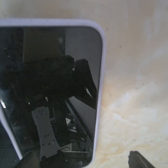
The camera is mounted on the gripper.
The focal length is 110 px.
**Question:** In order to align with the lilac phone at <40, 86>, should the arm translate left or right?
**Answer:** left

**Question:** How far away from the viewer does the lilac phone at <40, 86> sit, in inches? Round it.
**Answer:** 4

